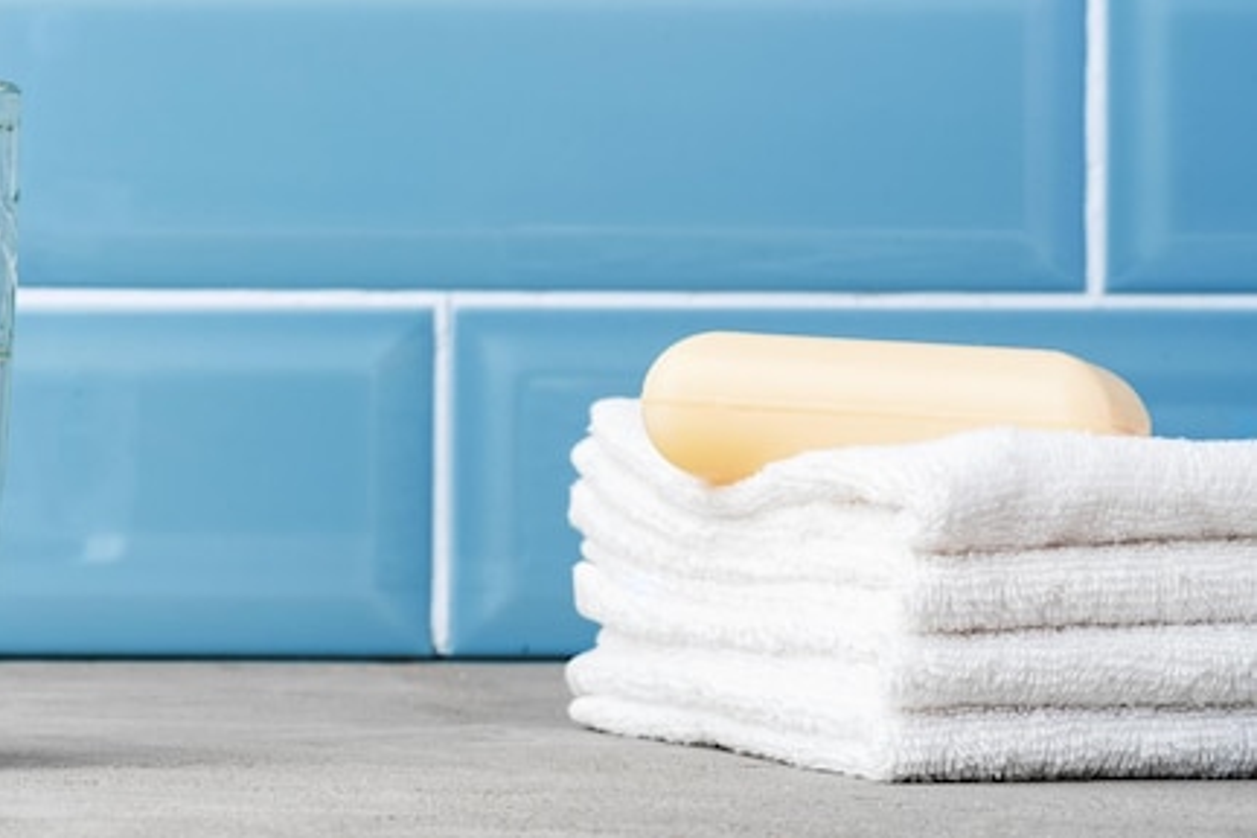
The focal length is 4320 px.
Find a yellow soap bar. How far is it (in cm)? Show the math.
Position in the image: (859, 397)
Endpoints: (644, 402), (1133, 391)
Size in the image = √((1133 - 644)² + (402 - 391)²) = 489 px
True size ≈ 9.5 cm
Distance from the camera = focal length · true size / size in the image = 4320 · 9.5 / 489 = 83.9 cm
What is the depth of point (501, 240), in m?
1.05
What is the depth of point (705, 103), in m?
1.06
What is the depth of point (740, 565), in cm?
84.6
